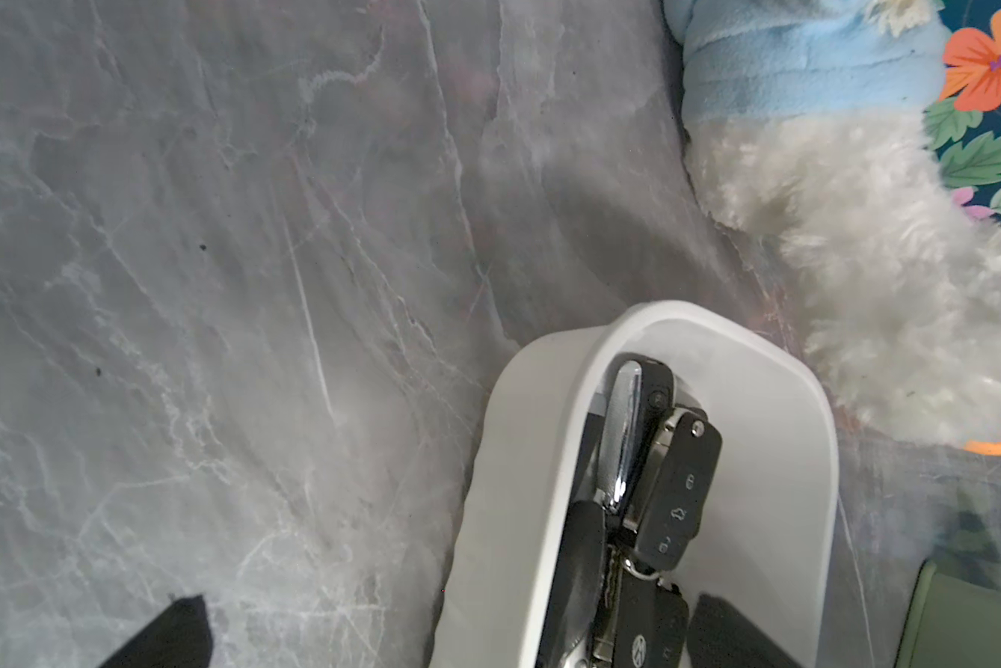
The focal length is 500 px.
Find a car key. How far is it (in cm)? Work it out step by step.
Position in the image: (674, 483)
Endpoints: (643, 566), (702, 418)
Size in pixels = sqrt((702 - 643)**2 + (566 - 418)**2) = 159 px
Actual size ~ 6.4 cm
Depth = focal length * actual size / size in pixels = 500 * 6.4 / 159 = 20.1 cm
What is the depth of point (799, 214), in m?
0.21
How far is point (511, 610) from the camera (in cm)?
14.5
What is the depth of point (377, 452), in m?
0.18
